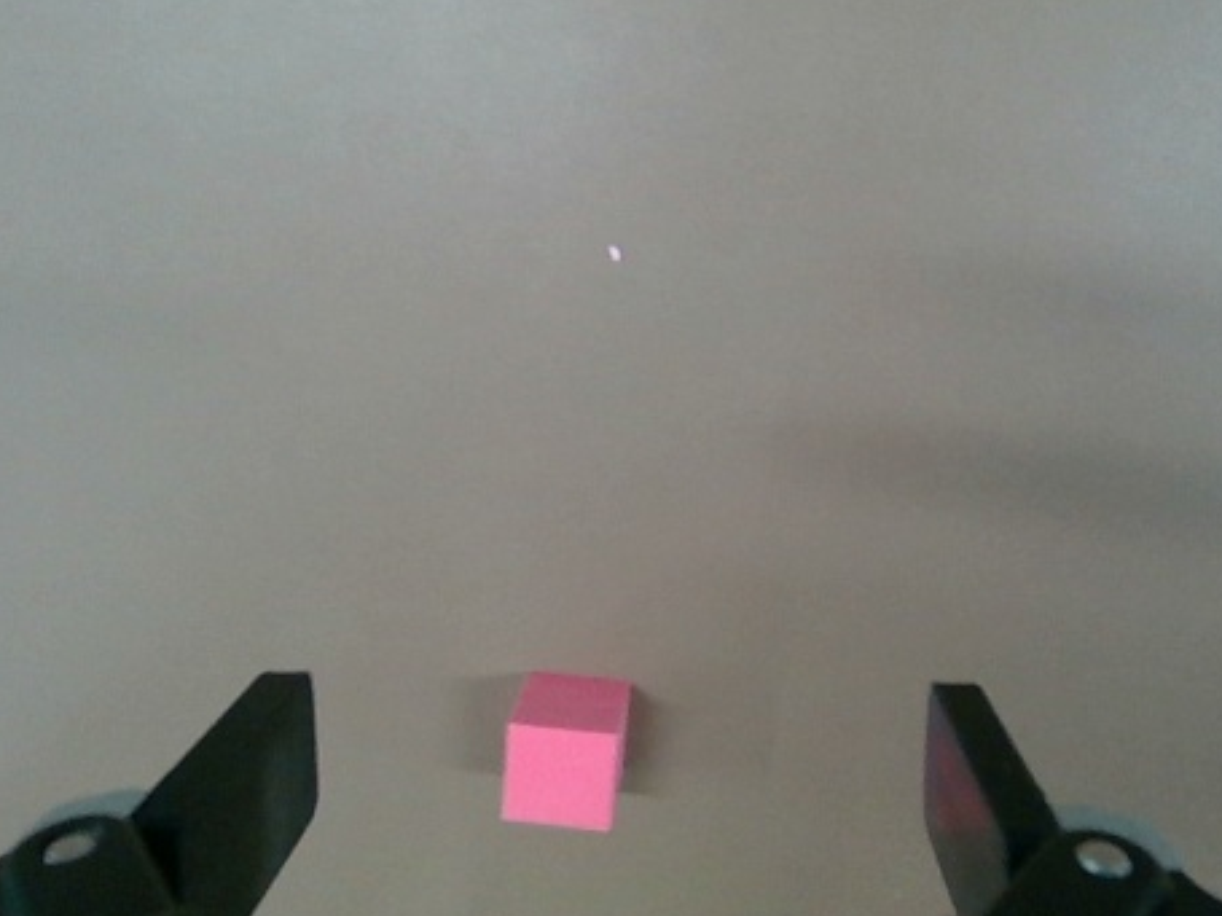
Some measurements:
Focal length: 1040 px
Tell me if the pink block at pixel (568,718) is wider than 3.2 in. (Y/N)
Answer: N
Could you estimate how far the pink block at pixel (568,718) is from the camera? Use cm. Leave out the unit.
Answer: 57.9
